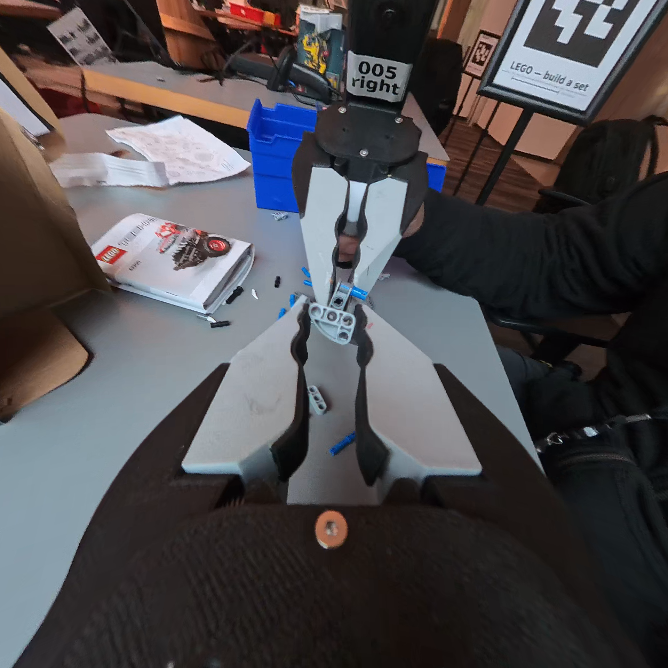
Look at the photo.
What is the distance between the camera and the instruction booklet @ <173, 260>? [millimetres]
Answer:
275 millimetres
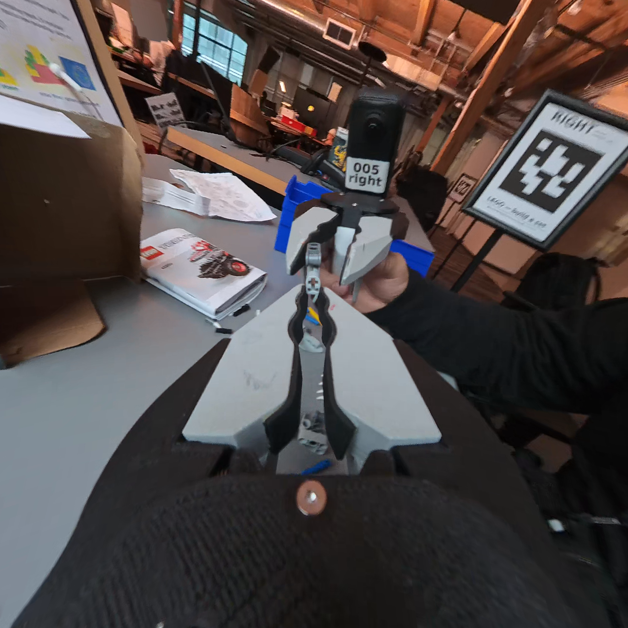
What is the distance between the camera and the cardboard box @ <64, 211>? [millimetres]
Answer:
211 millimetres
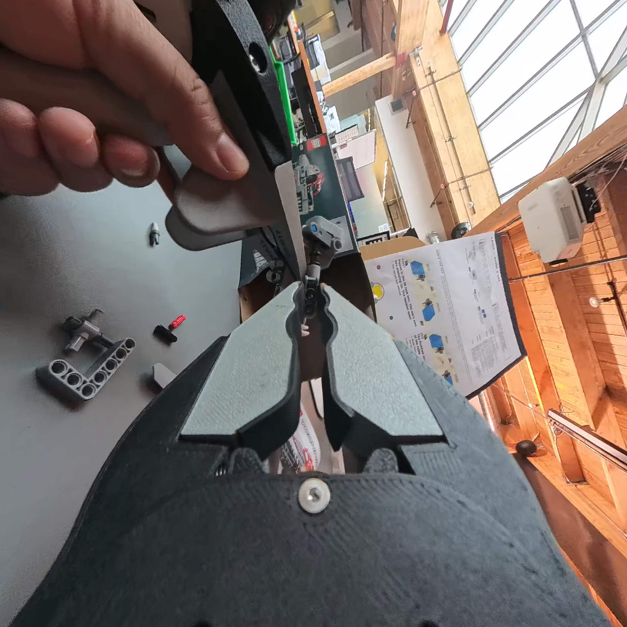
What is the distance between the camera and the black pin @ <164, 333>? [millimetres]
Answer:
180 millimetres
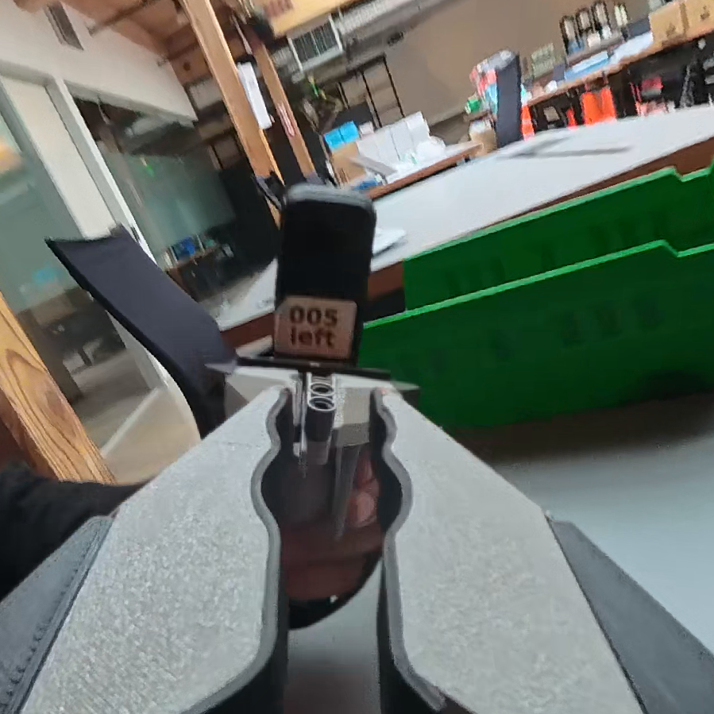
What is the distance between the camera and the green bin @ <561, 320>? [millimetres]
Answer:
422 millimetres
